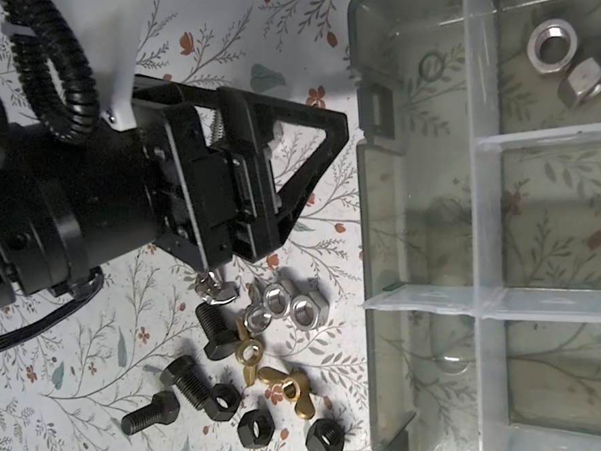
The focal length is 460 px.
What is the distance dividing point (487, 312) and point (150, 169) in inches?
6.10

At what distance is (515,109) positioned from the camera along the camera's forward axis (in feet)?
0.767

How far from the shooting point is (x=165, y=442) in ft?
1.402

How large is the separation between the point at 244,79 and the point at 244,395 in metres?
0.221

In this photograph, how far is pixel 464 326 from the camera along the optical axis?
258 mm

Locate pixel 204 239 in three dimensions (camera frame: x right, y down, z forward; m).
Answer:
(-0.038, 0.006, 0.203)

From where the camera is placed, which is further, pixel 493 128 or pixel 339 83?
pixel 339 83

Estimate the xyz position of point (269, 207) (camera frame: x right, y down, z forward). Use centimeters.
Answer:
(-1.2, -0.7, 20.7)

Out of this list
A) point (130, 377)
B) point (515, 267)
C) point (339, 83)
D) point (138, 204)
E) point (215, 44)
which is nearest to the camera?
point (138, 204)

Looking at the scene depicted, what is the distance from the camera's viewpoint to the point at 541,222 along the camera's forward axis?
22.8 cm

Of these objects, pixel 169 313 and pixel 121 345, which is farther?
pixel 121 345

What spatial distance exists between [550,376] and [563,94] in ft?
0.456

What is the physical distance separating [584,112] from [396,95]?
10.2cm

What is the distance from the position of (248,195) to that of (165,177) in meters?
0.032

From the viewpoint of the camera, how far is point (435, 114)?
262 millimetres

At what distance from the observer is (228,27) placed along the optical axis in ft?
1.161

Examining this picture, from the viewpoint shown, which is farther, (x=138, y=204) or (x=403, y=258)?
(x=403, y=258)

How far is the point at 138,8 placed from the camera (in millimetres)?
198

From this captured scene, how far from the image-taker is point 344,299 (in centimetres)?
30.8

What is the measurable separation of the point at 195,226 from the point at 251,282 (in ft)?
0.527

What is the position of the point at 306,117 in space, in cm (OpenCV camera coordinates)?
(0.4, -4.7, 22.3)

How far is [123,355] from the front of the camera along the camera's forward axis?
0.455 meters

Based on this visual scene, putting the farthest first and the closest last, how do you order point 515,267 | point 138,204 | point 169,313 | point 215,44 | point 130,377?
point 130,377 > point 169,313 > point 215,44 > point 515,267 > point 138,204
